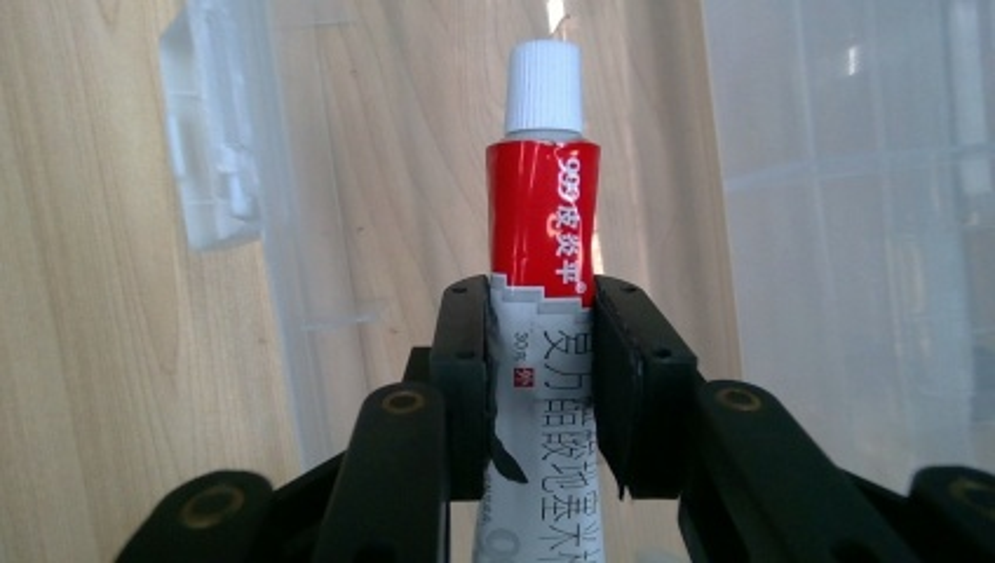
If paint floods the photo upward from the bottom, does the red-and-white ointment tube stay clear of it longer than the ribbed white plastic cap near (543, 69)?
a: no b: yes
a
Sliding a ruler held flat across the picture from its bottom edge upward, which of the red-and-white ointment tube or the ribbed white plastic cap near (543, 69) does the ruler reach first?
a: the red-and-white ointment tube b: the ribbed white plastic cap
a
